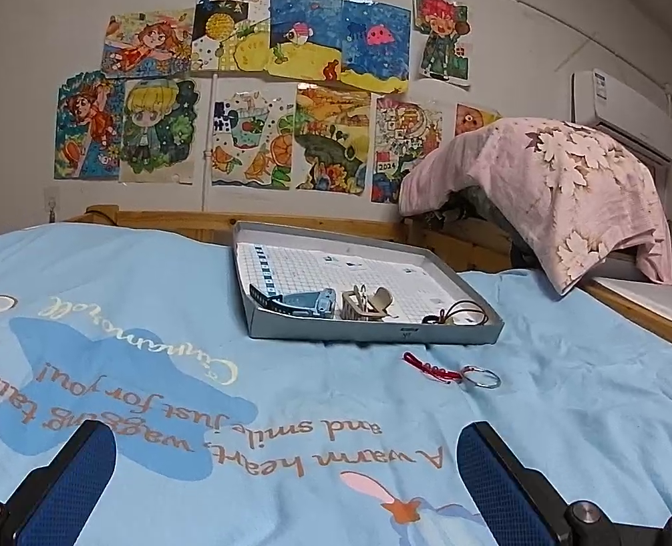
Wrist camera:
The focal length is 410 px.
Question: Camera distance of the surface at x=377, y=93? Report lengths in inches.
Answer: 52.7

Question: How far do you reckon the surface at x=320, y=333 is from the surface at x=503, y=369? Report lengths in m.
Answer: 0.213

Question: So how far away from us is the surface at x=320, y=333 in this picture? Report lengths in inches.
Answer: 17.4

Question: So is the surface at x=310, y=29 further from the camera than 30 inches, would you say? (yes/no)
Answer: yes

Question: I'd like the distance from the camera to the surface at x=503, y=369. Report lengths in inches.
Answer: 17.1

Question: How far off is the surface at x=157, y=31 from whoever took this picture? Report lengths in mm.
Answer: 1112

